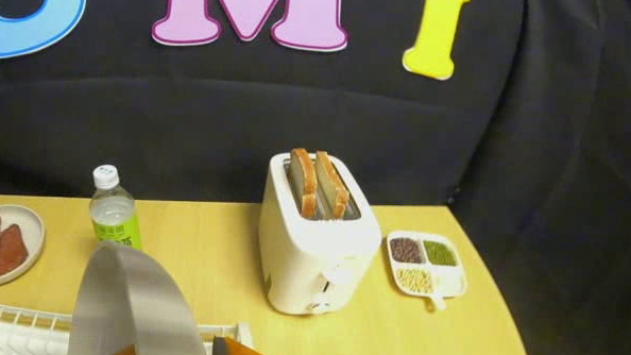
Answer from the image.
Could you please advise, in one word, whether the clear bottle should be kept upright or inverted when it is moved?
Upright
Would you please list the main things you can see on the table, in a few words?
Bottle, toaster with bread, divided dish, plate, white rack
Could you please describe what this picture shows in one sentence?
A light wooden table holds a white toaster with two slices of bread, a bottle, a plate of food and a divided dish, in front of a black cloth with colourful letters.
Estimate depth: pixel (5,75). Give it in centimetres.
about 41 centimetres
